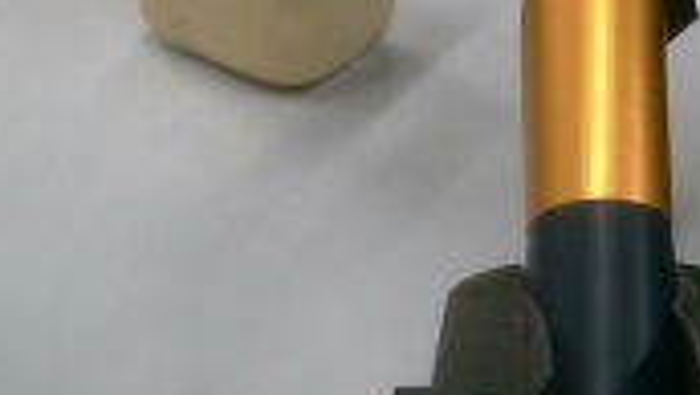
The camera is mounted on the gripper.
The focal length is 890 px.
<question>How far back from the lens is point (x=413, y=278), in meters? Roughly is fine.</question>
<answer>0.27 m.</answer>
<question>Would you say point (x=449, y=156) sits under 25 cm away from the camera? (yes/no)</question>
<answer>No.</answer>
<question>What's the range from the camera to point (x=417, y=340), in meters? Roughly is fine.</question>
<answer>0.25 m.</answer>
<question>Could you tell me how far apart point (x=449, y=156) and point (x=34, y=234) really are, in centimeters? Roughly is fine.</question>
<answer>14 cm.</answer>
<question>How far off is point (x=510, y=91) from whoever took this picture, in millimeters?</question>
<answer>378 mm.</answer>
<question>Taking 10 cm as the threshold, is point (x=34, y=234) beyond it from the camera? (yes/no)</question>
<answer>Yes.</answer>
